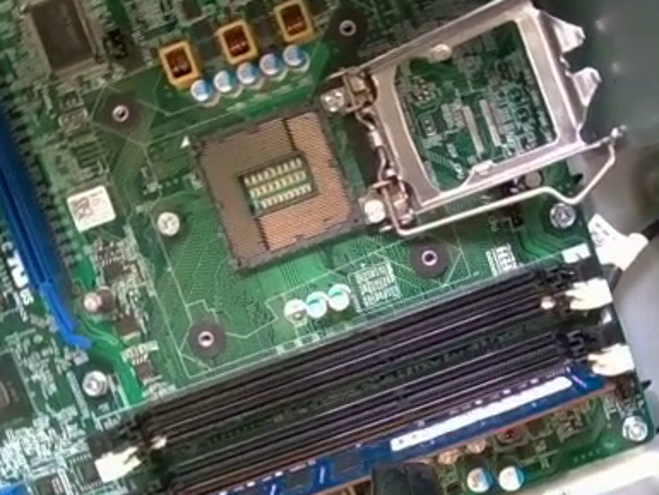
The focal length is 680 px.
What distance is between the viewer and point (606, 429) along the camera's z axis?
21.1cm

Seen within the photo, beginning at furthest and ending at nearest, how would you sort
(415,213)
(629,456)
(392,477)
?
(629,456) > (415,213) > (392,477)

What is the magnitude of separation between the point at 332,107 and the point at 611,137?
0.268 feet

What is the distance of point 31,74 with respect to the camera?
216 mm

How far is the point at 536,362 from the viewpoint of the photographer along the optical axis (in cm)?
20.5

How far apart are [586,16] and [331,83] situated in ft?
0.247

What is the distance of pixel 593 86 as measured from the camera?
0.179 m

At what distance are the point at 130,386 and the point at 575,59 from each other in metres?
0.166

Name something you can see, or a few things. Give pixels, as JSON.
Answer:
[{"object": "ram", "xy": [382, 454]}]

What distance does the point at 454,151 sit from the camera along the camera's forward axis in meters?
0.210

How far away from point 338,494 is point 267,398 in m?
0.037

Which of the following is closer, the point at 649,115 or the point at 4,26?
the point at 649,115

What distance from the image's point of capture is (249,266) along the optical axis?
0.211 m

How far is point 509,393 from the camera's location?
0.197 m

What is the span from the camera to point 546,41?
0.602ft

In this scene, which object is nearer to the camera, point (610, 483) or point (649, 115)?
point (649, 115)

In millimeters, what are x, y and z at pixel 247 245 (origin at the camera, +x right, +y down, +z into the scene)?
(-25, 0, 213)

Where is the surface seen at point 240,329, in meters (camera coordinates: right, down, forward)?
(-0.028, 0.026, 0.216)
